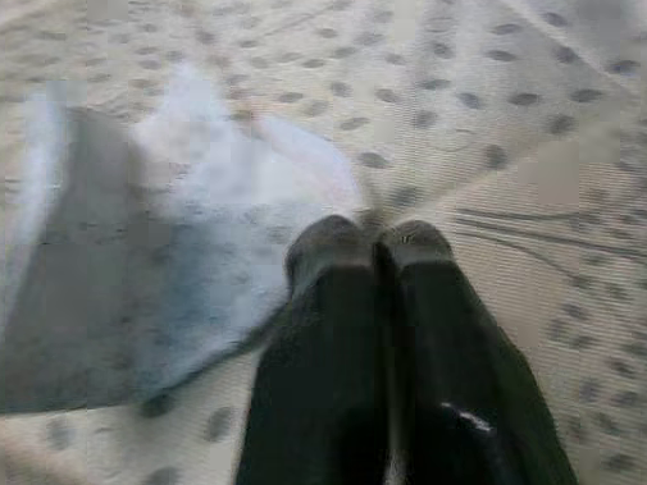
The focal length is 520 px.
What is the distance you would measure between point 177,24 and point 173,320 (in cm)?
14.2

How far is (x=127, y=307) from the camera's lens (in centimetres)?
12.5

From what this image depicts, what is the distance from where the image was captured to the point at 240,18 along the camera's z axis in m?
0.207

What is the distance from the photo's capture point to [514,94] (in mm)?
152

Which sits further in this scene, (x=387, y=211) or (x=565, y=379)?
(x=387, y=211)

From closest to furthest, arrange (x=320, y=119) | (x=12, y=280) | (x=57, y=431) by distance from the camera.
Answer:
(x=12, y=280)
(x=57, y=431)
(x=320, y=119)

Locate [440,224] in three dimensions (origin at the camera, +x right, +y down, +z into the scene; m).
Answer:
(0.029, -0.004, 0.131)

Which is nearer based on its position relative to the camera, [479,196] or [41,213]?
[41,213]

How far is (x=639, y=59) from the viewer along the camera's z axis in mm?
151

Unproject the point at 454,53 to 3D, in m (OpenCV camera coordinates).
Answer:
(0.043, -0.062, 0.168)

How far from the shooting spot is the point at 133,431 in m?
0.114

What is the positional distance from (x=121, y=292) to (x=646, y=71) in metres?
0.156

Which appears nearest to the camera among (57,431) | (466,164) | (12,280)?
(12,280)

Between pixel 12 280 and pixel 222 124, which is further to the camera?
pixel 222 124

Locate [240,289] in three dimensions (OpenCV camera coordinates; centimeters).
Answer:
(-2.1, 1.2, 13.1)

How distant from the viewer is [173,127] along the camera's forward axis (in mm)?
153

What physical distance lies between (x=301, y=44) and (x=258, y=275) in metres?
0.099

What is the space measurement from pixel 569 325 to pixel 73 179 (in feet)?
0.365

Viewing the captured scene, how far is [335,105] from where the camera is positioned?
0.540 ft

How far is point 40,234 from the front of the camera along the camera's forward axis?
0.101 metres

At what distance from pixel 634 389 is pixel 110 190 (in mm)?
121

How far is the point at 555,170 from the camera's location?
0.438 ft

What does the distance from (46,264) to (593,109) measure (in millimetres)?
141
